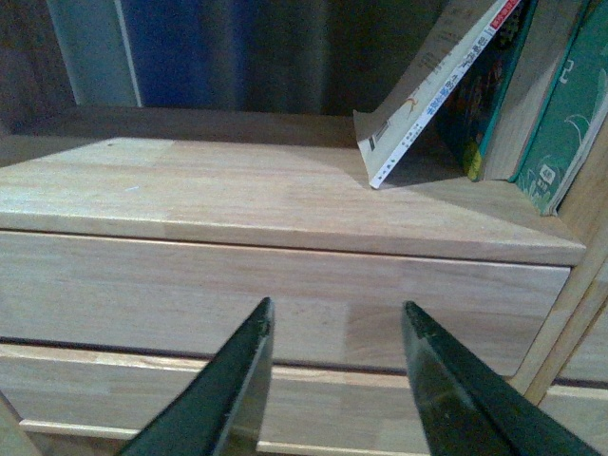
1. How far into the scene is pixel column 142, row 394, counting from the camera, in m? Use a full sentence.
Relative to the camera, pixel column 142, row 394 sits at a depth of 0.413 metres.
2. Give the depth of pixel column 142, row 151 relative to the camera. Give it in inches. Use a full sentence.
Looking through the camera, pixel column 142, row 151 is about 16.1 inches away.
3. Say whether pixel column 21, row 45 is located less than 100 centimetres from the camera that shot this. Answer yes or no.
yes
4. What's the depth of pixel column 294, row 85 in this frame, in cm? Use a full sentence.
Pixel column 294, row 85 is at a depth of 59.3 centimetres.
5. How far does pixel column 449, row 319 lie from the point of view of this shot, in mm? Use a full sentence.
Looking through the camera, pixel column 449, row 319 is about 321 millimetres away.
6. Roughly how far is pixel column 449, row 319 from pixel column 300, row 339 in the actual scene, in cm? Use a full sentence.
The estimated distance from pixel column 300, row 339 to pixel column 449, row 319 is 13.2 centimetres.
